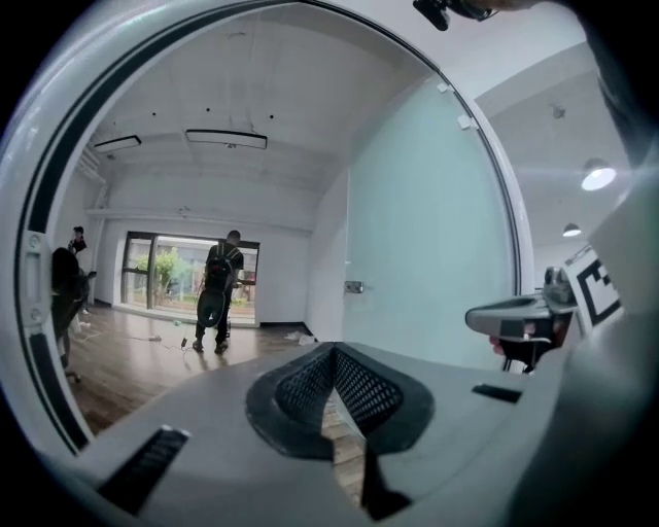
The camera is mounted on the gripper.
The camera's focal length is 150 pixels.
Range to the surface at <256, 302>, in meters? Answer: About 2.98 m.
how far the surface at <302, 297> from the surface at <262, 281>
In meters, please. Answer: Around 0.92 m, point to point.
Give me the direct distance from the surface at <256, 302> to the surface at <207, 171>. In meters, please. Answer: Somewhere around 2.98 m.
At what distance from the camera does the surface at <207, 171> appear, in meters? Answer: It's about 2.46 m away.
